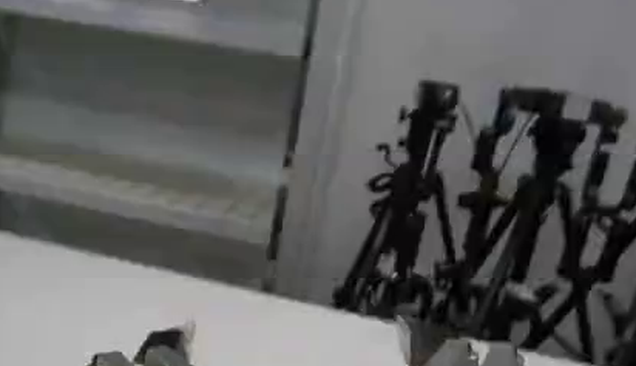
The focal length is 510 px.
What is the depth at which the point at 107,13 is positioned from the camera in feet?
3.131

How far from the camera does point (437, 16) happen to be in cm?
143.5

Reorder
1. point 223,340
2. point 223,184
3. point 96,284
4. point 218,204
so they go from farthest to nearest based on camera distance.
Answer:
point 223,184, point 218,204, point 96,284, point 223,340

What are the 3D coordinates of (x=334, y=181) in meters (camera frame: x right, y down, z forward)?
(0.044, -0.002, 1.478)

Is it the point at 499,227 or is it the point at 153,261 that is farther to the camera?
the point at 153,261

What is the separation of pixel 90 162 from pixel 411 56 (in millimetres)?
897

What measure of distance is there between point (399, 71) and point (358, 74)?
110 mm

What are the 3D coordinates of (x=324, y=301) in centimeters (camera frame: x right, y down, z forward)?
(1.9, 35.4, 150.5)

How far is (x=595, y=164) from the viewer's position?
116.8cm

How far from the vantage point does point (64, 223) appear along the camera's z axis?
1406 mm

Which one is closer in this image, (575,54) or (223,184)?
(223,184)

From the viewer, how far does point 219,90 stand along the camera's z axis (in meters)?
1.336

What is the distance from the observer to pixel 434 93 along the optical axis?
3.142 ft

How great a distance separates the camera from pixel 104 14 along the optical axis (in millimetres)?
956

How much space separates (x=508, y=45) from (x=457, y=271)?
2.274 feet

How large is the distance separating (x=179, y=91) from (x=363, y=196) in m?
0.581

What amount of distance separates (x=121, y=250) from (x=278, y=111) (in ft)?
1.936

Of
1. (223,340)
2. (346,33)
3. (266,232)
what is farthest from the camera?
(346,33)

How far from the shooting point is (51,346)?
36.7 cm

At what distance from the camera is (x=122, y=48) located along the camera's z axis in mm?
1350

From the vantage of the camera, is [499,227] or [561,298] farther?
[561,298]

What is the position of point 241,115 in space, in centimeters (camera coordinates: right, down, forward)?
(-20.1, -17.4, 133.8)

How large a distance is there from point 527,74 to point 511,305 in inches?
25.92
